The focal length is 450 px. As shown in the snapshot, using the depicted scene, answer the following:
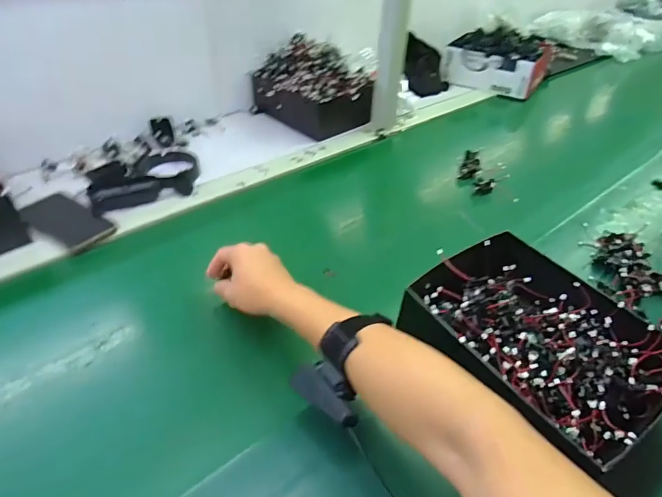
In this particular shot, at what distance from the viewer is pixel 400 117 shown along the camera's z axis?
101.2 cm

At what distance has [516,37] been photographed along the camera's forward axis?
3.895ft

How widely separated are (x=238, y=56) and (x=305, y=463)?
847mm

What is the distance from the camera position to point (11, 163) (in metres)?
1.013

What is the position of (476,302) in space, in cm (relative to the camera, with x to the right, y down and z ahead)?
(15.5, 5.7, 47.5)

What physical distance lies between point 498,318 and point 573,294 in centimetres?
11.2

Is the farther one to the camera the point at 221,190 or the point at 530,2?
the point at 530,2

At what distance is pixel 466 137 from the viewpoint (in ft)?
3.964

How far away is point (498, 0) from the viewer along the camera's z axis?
4.388 feet

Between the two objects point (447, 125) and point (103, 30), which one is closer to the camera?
point (103, 30)

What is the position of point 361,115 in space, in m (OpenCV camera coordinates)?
(0.067, -0.291, 0.979)

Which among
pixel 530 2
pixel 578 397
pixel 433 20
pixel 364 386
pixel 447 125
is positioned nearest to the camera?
pixel 364 386

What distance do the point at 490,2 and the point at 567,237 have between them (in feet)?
3.116

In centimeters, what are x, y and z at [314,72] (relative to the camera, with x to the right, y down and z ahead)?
(-3.3, -35.6, 90.8)

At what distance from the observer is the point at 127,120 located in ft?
3.522

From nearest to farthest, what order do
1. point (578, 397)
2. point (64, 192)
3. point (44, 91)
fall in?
point (578, 397), point (64, 192), point (44, 91)

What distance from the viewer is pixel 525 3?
156.5 cm

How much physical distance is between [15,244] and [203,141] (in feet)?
1.292

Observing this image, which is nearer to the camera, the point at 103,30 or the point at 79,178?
the point at 79,178

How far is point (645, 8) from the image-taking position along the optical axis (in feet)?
6.837

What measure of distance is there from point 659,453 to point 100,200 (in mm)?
792

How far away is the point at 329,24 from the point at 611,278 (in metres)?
0.719

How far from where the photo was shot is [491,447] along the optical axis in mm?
291
